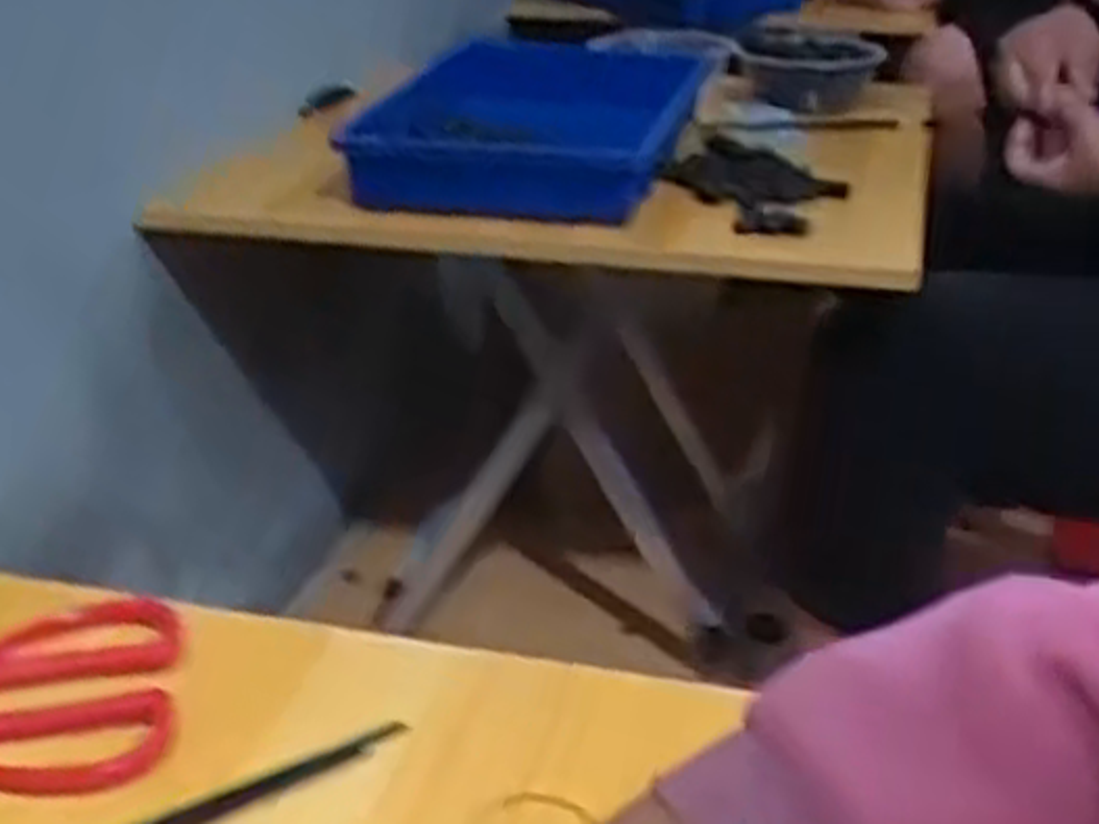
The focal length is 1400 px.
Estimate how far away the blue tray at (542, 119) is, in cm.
120.7
